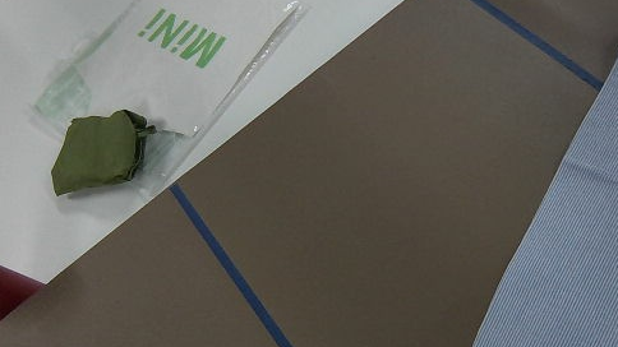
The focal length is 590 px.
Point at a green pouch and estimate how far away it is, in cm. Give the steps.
Position in the image: (101, 152)
Edges: (58, 158), (144, 141)
Size in pixels = sqrt((144 - 58)^2 + (158 - 141)^2) = 88 px
Actual size ≈ 12.0 cm
Distance = focal length * actual size / size in pixels = 590 * 12.0 / 88 = 80.5 cm
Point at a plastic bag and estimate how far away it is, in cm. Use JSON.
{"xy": [187, 46], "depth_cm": 89.4}
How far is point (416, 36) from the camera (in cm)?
67.5
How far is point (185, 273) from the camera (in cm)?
60.9
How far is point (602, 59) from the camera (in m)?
0.612
